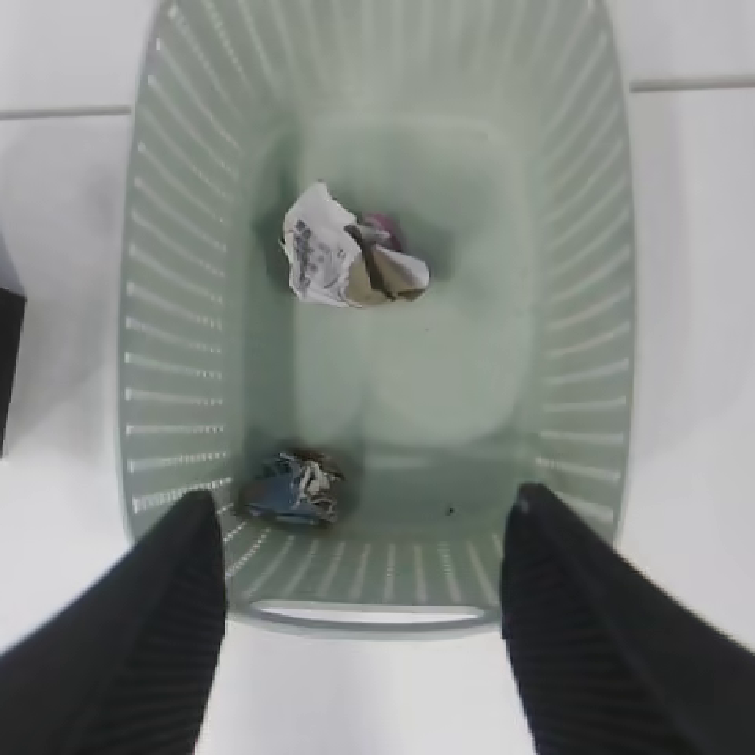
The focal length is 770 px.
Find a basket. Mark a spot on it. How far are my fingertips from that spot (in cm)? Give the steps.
Where the fingertips would meet: pixel (357, 508), depth: about 12.1 cm
Basket: pixel (467, 118), depth: about 33.1 cm
Ahead = object depth - fingertip depth = 33.1 - 12.1 = 21.0 cm
Right of the fingertips: about 4.5 cm
Down from the fingertips: about -12.3 cm
Distance = sqrt(ahead^2 + right^2 + down^2) = sqrt(21.0^2 + 4.5^2 + (-12.3)^2) = 24.7 cm
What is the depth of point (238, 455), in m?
0.316
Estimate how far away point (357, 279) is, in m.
0.299
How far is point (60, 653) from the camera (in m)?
0.075
